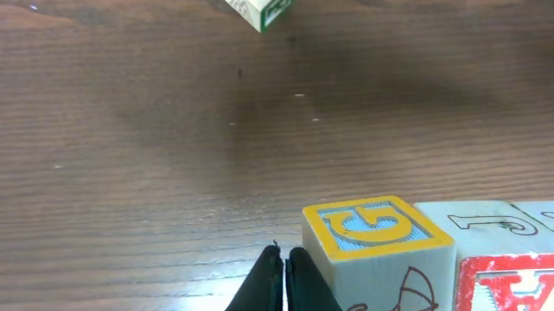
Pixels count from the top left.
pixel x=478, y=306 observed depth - 8.5 cm.
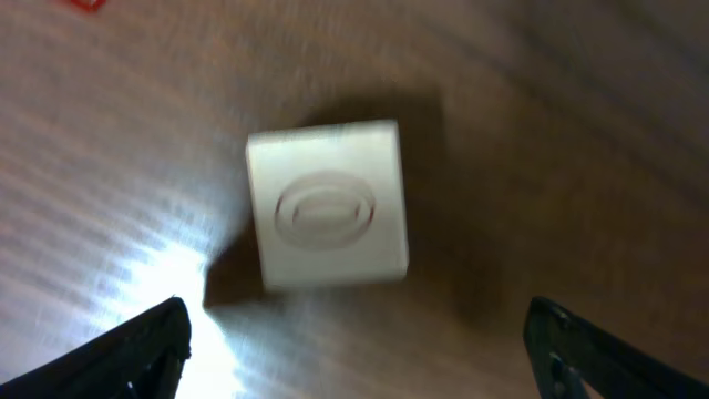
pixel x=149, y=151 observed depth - 10.1 cm.
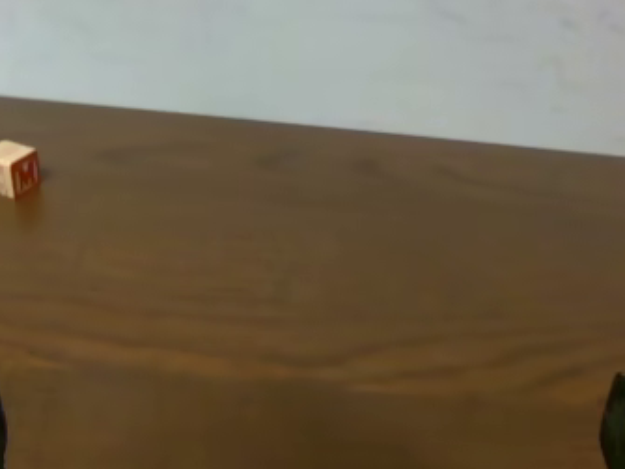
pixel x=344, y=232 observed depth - 45.7 cm.
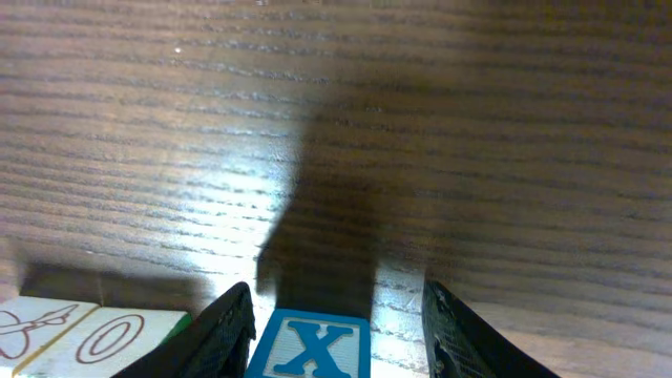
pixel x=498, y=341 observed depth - 6.3 cm.
